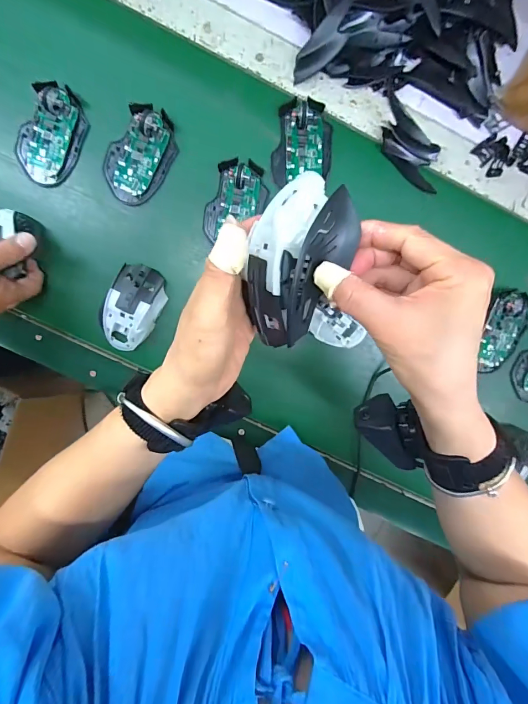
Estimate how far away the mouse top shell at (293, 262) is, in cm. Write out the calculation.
Edge pixels: (344, 186), (252, 323)
Real size ~ 10.7 cm
Apparent size = sqrt((344 - 252)**2 + (323 - 186)**2) = 165 px
Focal length ~ 370 px
Distance = focal length * real size / apparent size = 370 * 10.7 / 165 = 24.0 cm
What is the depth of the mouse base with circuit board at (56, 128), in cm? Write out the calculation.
Edge pixels: (66, 85), (37, 184)
Real size ~ 12.8 cm
Apparent size = sqrt((66 - 37)**2 + (184 - 85)**2) = 103 px
Distance = focal length * real size / apparent size = 370 * 12.8 / 103 = 46.0 cm
